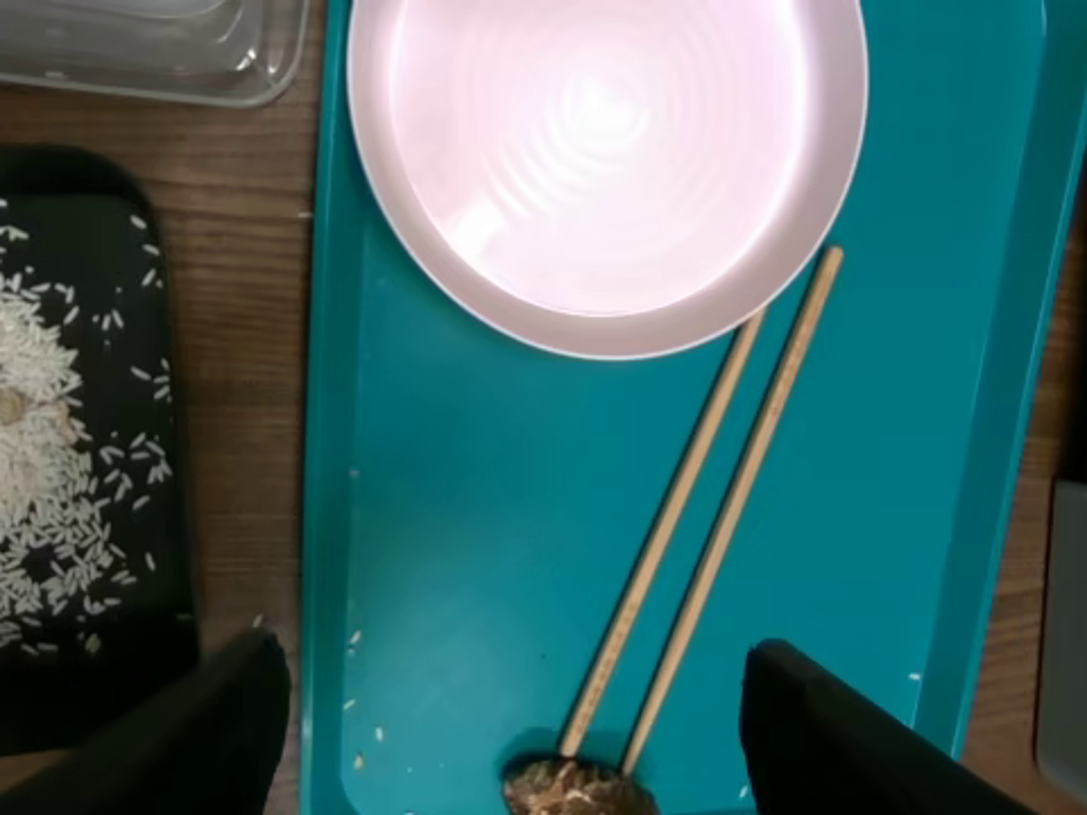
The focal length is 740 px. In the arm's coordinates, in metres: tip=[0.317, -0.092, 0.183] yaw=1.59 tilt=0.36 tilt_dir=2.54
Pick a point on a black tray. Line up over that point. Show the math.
Black tray: pixel (30, 702)
Spot straight below the gripper: (409, 419)
Gap right in the picture: about -0.138 m
Gap up in the picture: about -0.099 m
Picture right, in the arm's axes = (cos(yaw), sin(yaw)) = (cos(1.59), sin(1.59)) = (-0.019, 1.000)
Picture up, in the arm's axes = (-sin(yaw), cos(yaw)) = (-1.000, -0.019)
Move = gap right * picture right + gap up * picture up = -0.138 * (-0.019, 1.000) + (-0.099) * (-1.000, -0.019) = (0.102, -0.136) m
Goal = tip + move = (0.317, -0.092) + (0.102, -0.136) = (0.419, -0.228) m
Distance to move = sqrt(0.102^2 + (-0.136)^2) = 0.170 m
Lined up to begin with (within 0.02 m)? 0.170 >= 0.02, so no
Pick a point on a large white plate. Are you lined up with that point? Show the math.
Large white plate: pixel (610, 143)
Spot straight below the gripper: (409, 419)
Gap right in the picture: about 0.074 m
Gap up in the picture: about 0.102 m
Picture right, in the arm's axes = (cos(yaw), sin(yaw)) = (cos(1.59), sin(1.59)) = (-0.019, 1.000)
Picture up, in the arm's axes = (-sin(yaw), cos(yaw)) = (-1.000, -0.019)
Move = gap right * picture right + gap up * picture up = 0.074 * (-0.019, 1.000) + 0.102 * (-1.000, -0.019) = (-0.103, 0.072) m
Goal = tip + move = (0.317, -0.092) + (-0.103, 0.072) = (0.214, -0.020) m
Distance to move = sqrt((-0.103)^2 + 0.072^2) = 0.126 m
Lined up (within 0.02 m)? 0.126 >= 0.02, so no
